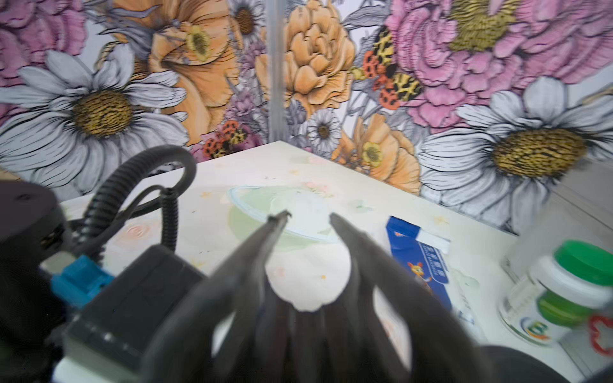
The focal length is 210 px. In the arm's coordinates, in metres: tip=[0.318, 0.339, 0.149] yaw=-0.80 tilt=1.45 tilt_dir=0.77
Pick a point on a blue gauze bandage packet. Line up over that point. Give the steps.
Blue gauze bandage packet: at (418, 256)
Where the gripper would land: below the image
Error right in the image ≈ 0.152 m
Error up in the image ≈ 0.144 m
Image right, in the arm's axes = (cos(yaw), sin(yaw)) = (cos(-0.80), sin(-0.80)) = (0.697, -0.717)
Image up, in the arm's axes = (-sin(yaw), cos(yaw)) = (0.717, 0.697)
Move = error right × image right + error up × image up = 0.152 × (0.697, -0.717) + 0.144 × (0.717, 0.697) = (0.209, -0.009) m
Target = tip + move = (0.318, 0.339) + (0.209, -0.009) = (0.527, 0.330) m
Length of the move = √(0.209² + (-0.009)²) = 0.209 m
Lined up before moving (within 0.02 m)? 0.209 ≥ 0.02, so no
